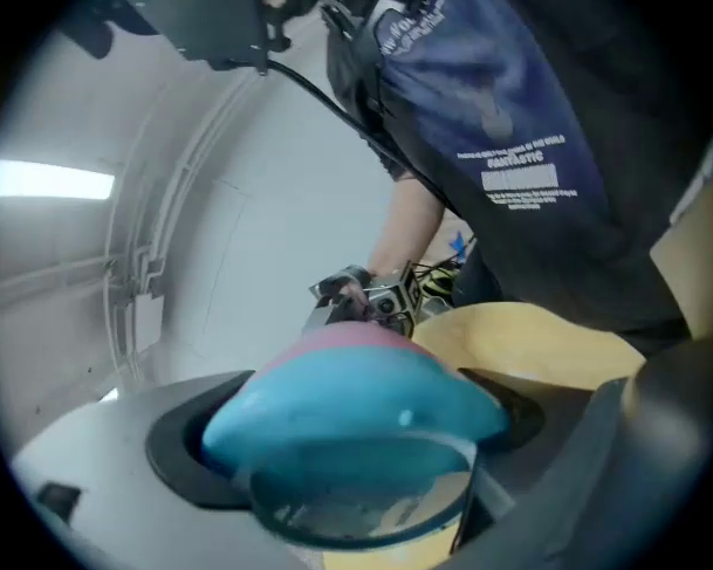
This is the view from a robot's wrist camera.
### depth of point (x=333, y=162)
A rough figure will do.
about 1.14 m

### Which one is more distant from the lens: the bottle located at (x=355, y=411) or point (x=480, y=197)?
point (x=480, y=197)

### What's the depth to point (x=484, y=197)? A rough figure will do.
about 0.18 m

